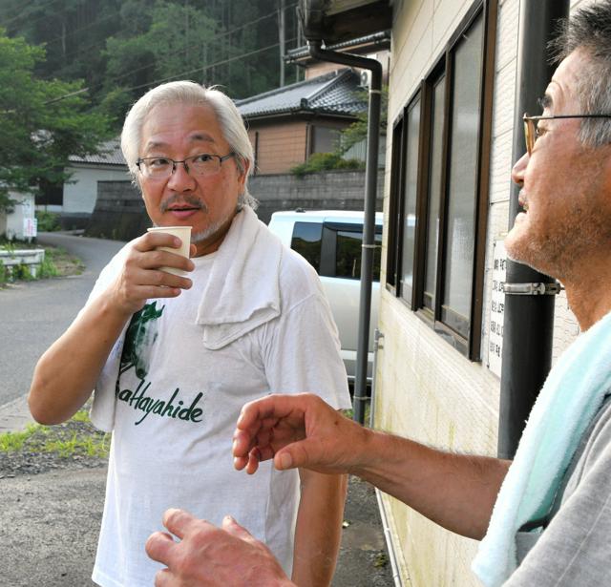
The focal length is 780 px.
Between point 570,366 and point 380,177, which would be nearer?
point 570,366

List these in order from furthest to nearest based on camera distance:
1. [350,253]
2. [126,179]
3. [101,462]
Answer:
1. [126,179]
2. [350,253]
3. [101,462]

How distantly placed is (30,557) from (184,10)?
61.6 meters

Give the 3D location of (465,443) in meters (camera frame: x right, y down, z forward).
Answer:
(0.57, 0.54, 2.81)

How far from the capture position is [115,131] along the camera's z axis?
43625 mm

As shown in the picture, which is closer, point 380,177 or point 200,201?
point 200,201

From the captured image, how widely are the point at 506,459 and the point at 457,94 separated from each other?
2152 mm

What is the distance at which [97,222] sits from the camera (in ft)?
135

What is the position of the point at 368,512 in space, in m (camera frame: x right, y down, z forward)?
(0.46, 1.57, 5.62)

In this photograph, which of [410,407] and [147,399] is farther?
[410,407]

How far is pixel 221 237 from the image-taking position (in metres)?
2.31

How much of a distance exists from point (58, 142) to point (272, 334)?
34.7m

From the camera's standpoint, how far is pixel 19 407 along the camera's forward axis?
8086mm

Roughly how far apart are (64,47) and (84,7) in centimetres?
511

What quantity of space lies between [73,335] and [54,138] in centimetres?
3457

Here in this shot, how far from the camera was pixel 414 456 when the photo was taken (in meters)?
1.57

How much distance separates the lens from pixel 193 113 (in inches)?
90.0

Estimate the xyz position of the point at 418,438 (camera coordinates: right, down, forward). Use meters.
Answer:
(0.59, 0.75, 4.05)

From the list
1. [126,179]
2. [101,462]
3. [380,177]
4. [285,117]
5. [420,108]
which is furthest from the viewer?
[126,179]

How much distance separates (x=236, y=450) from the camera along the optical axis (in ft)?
4.82

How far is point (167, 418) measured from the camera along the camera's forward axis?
2094mm

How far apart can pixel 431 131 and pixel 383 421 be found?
102 inches

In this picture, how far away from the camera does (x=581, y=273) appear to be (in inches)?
47.4
